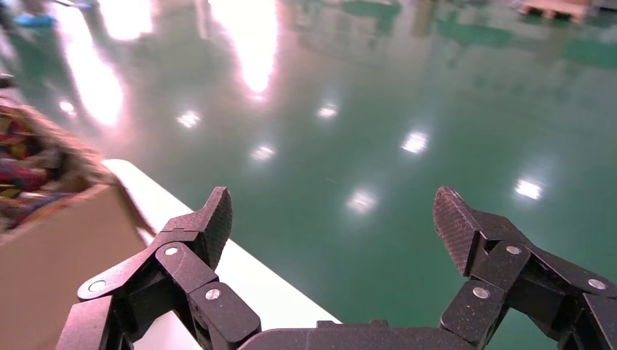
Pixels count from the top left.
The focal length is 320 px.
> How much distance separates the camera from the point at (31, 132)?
about 45.3 centimeters
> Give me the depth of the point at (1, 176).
about 36.4 centimeters
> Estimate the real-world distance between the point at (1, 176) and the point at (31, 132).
about 11.9 centimeters
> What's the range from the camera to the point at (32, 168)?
about 40.3 centimeters
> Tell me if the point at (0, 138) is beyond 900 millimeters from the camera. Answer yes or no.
no
